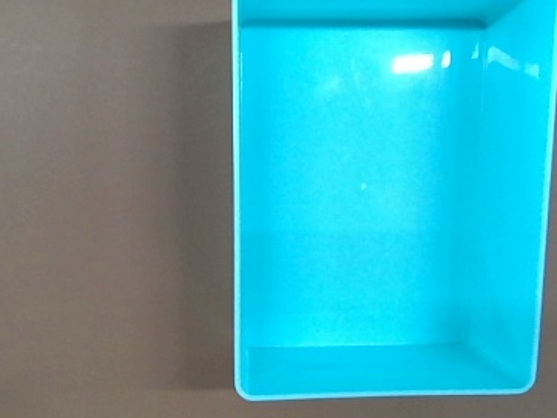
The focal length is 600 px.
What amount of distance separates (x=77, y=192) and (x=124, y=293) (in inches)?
3.99

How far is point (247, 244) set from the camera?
1.790 feet

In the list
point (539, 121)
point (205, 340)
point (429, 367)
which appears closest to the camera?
point (539, 121)

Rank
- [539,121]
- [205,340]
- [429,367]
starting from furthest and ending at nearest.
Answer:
[205,340] → [429,367] → [539,121]

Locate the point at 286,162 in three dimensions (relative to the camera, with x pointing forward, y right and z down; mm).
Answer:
(544, 6, -41)

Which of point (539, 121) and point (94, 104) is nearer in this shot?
point (539, 121)

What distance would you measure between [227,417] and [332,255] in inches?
7.20

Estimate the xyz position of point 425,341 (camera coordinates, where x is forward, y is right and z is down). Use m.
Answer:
(0.568, 0.137, 0.125)

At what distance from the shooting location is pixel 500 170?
52.2 cm

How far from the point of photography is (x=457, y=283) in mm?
566

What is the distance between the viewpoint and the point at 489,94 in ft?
1.790

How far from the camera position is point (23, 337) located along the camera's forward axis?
0.527 meters

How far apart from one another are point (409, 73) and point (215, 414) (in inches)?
14.17

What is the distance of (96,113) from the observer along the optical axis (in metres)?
0.522

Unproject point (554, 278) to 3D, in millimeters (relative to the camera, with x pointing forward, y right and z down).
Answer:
(578, 257, 66)

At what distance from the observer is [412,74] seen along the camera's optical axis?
0.551 m

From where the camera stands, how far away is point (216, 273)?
0.543 metres

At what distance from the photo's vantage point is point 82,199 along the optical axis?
0.525 meters

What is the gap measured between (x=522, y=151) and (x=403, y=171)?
10.3 cm

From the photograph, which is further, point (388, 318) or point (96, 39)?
point (388, 318)

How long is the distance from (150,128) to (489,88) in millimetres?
300

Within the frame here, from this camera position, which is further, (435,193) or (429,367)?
(435,193)

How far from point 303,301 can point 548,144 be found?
239mm
